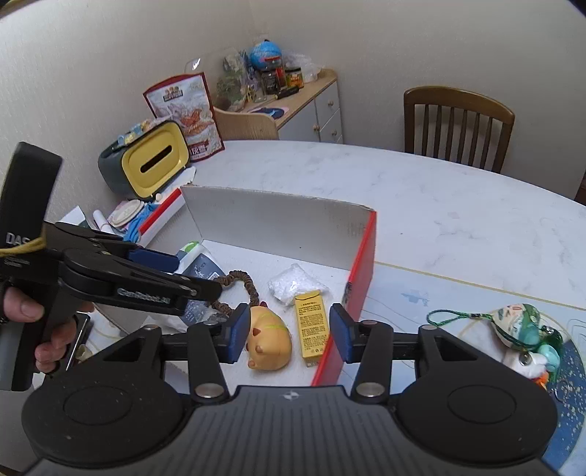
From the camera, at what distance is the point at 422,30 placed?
0.695m

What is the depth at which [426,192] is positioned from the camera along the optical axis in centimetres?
42.5

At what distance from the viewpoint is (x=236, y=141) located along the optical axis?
693mm

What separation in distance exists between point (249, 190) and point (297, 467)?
12.03 inches

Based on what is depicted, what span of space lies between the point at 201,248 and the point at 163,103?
0.433 metres

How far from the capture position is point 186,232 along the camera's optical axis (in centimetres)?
39.3

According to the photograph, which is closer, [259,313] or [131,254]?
[131,254]

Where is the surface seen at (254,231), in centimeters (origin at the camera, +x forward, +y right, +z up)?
(36.7, -4.8, 1.7)

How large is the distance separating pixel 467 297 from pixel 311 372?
0.208 metres

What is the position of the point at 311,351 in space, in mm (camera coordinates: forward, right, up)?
(247, 20, -102)

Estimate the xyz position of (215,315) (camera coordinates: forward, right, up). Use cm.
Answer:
(29.2, -8.4, -7.9)

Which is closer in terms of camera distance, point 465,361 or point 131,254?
point 465,361

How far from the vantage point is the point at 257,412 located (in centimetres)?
4.9

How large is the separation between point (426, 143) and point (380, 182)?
67.9cm

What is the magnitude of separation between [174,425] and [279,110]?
810 mm

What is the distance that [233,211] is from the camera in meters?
0.355

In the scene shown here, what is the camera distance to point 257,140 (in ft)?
2.203

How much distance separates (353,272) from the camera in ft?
0.701

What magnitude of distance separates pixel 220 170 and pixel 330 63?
763 mm

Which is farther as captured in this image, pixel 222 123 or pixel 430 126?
pixel 430 126

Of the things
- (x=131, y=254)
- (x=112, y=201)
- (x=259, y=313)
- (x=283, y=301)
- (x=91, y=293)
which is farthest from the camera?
(x=112, y=201)

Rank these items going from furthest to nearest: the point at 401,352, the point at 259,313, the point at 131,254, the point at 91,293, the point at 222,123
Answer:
the point at 222,123 > the point at 259,313 > the point at 131,254 > the point at 91,293 > the point at 401,352

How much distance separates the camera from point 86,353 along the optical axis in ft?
0.985
